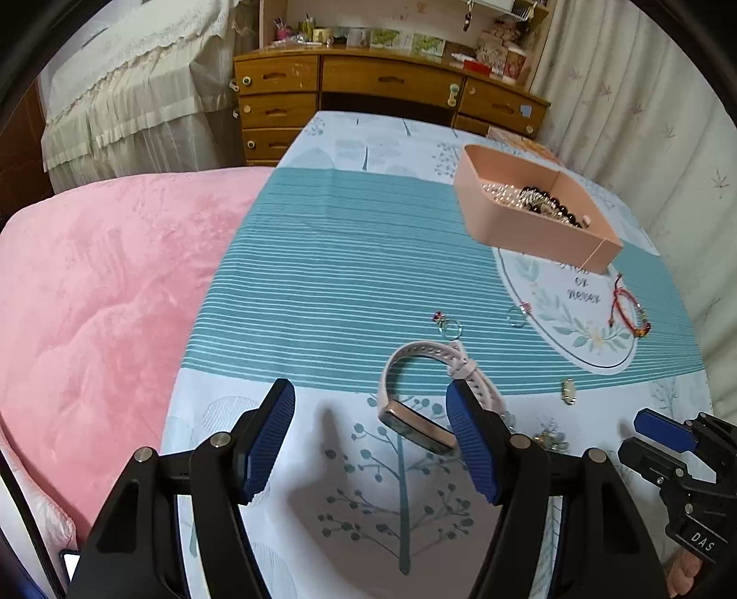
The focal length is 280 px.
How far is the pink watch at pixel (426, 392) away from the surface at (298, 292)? About 10.7 centimeters.
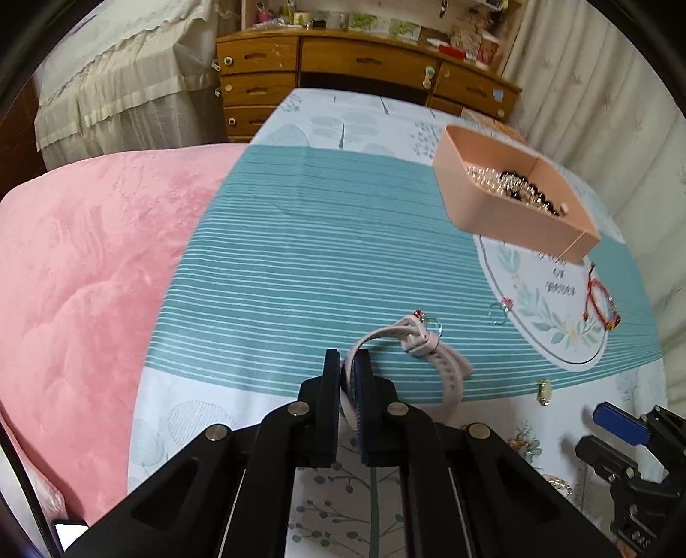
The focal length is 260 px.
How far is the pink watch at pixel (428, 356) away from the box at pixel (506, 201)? About 13.4 centimeters.
